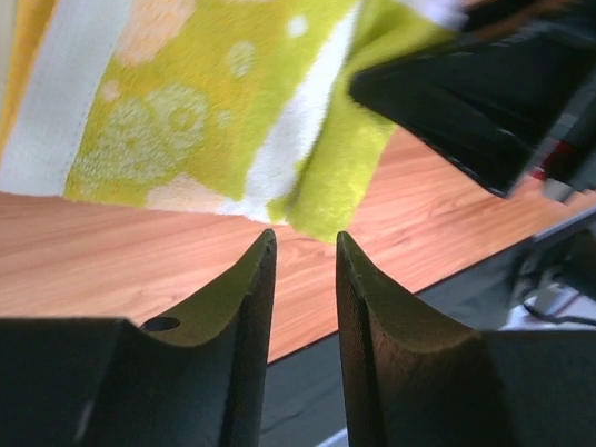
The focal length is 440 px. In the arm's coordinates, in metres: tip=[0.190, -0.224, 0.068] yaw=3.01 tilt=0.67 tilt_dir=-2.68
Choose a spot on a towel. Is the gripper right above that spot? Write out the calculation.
Towel: pixel (147, 60)
Going straight down, the gripper lands at: (239, 181)
Offset right in the picture: about -0.029 m
Offset up in the picture: about 0.055 m
Picture right, in the arm's axes = (cos(yaw), sin(yaw)) = (cos(3.01), sin(3.01)) = (-0.991, 0.131)
Picture up, in the arm's axes = (-sin(yaw), cos(yaw)) = (-0.131, -0.991)
Move = offset right * picture right + offset up * picture up = -0.029 * (-0.991, 0.131) + 0.055 * (-0.131, -0.991) = (0.022, -0.058) m
Goal = tip + move = (0.190, -0.224) + (0.022, -0.058) = (0.212, -0.282) m
Length of the move = sqrt(0.022^2 + (-0.058)^2) = 0.062 m
Lined up (within 0.02 m)? 0.062 >= 0.02, so no
